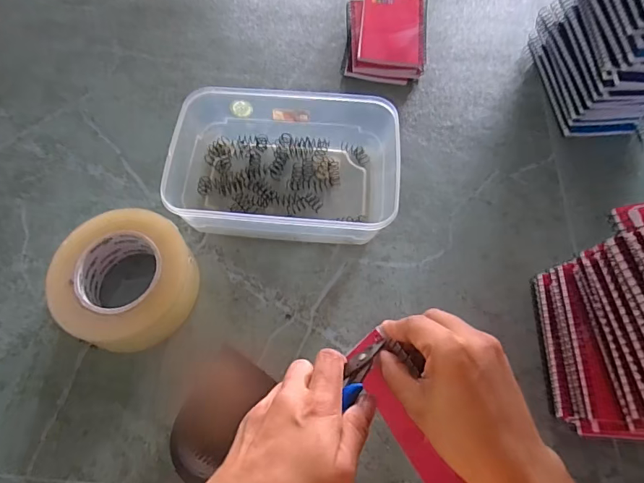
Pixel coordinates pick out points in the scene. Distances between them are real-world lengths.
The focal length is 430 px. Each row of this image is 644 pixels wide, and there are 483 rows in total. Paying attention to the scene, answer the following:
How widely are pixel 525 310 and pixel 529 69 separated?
1.126 feet

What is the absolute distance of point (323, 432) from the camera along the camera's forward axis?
0.848 ft

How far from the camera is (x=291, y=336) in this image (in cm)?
42.8

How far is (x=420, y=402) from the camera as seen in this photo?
10.26 inches

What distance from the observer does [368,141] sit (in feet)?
1.707

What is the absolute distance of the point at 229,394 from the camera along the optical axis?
39.5 cm

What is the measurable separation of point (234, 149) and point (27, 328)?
0.292 metres

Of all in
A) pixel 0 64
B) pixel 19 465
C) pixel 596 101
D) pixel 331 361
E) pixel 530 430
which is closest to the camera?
pixel 530 430

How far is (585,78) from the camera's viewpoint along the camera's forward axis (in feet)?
1.687

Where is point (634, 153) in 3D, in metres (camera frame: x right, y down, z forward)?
(0.369, -0.105, 0.534)

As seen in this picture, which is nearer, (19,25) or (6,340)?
(6,340)

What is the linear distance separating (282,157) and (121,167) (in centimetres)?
20.1

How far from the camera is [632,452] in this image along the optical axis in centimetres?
39.7

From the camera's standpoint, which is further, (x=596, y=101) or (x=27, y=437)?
(x=596, y=101)

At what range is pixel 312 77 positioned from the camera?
1.913ft

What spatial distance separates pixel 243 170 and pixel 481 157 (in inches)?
11.16

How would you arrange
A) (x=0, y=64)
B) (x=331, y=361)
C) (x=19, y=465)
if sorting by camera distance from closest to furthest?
(x=331, y=361), (x=19, y=465), (x=0, y=64)

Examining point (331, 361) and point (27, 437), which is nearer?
point (331, 361)

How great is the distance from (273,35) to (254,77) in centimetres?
8.8

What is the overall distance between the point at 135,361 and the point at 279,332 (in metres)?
0.143

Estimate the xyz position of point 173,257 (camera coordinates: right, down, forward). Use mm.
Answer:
(-143, 15, 407)

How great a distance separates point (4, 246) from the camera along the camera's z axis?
0.466 meters

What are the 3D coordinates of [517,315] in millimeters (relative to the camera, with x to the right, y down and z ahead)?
(194, 74, 446)
